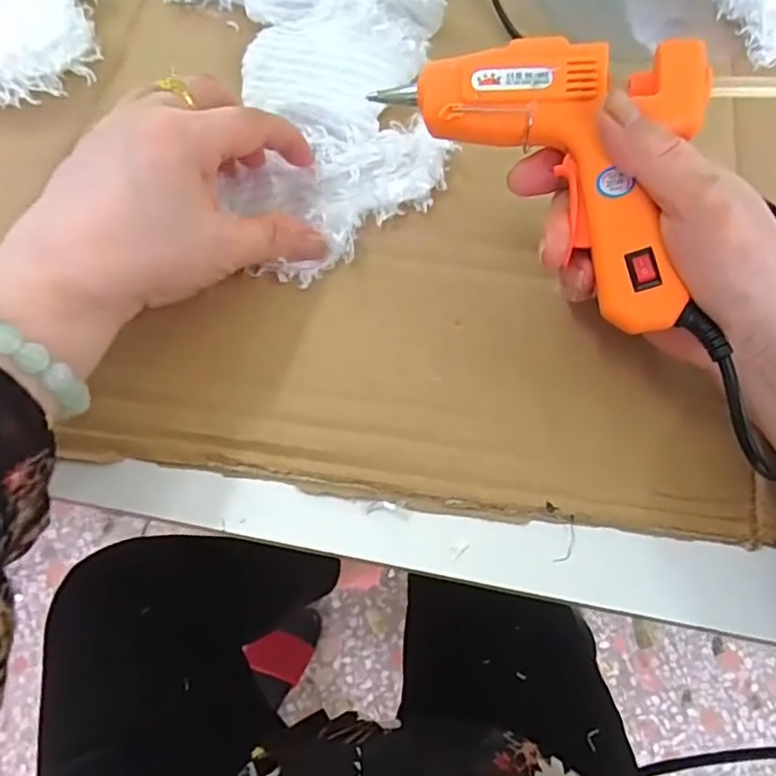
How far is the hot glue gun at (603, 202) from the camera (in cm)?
25.4
